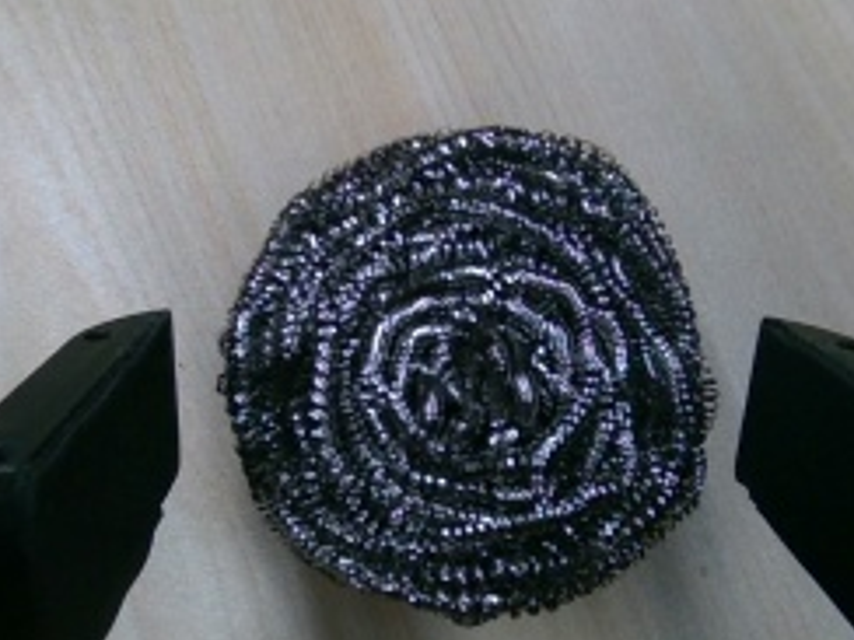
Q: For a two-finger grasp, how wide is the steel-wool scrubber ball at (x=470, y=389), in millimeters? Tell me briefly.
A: Probably around 53 millimeters.
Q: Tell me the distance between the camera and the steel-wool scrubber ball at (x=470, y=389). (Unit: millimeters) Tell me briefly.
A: The depth is 81 millimeters.
